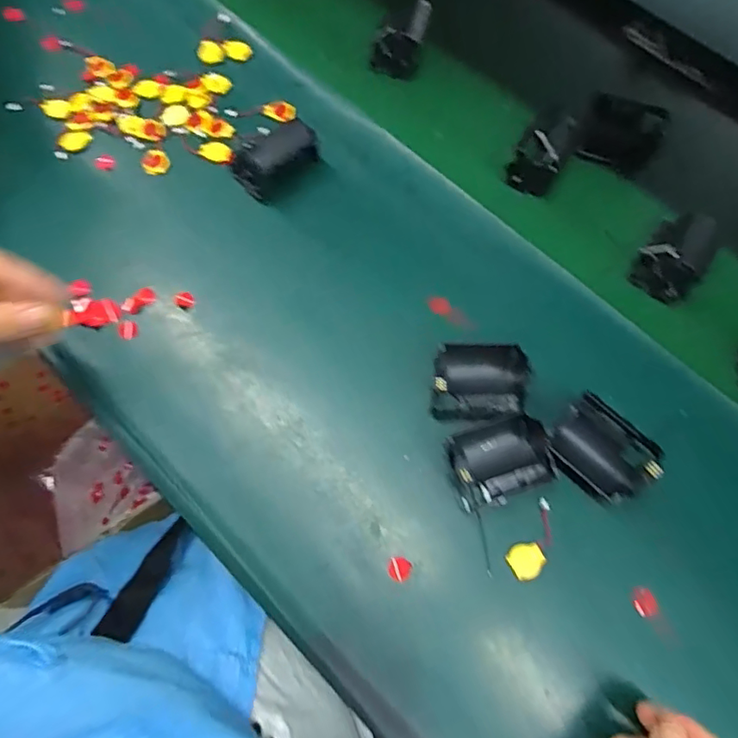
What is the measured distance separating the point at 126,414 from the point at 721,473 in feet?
1.491

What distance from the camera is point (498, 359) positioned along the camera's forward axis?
1.350 feet

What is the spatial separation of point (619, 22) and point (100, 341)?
617mm

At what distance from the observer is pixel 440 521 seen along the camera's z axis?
382mm

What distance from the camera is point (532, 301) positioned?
17.58 inches

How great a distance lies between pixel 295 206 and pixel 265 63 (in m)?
0.171

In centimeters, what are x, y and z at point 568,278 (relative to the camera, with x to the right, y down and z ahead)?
(16.8, -7.6, 45.1)

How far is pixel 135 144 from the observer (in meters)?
0.503

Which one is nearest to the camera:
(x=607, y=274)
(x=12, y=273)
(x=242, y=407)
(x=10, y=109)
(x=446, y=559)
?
(x=12, y=273)

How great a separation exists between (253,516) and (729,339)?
1.360 ft

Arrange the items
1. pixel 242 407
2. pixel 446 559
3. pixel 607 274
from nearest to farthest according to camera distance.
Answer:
pixel 446 559
pixel 242 407
pixel 607 274

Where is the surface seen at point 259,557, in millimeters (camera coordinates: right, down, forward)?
(-77, 132, 373)

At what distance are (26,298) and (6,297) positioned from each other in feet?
0.034

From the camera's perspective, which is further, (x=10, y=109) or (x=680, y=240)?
(x=10, y=109)

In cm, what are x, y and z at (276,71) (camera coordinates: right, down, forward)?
(-9.2, -29.4, 53.2)

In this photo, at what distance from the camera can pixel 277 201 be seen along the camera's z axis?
48.7 centimetres

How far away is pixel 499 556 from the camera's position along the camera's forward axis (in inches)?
14.77

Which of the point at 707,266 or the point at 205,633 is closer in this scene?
the point at 205,633

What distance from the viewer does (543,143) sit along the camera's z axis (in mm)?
471

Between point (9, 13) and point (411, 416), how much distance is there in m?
0.595

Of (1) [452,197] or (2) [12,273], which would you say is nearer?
(2) [12,273]

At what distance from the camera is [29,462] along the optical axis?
3.324 feet

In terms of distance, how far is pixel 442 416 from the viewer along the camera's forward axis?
0.412m
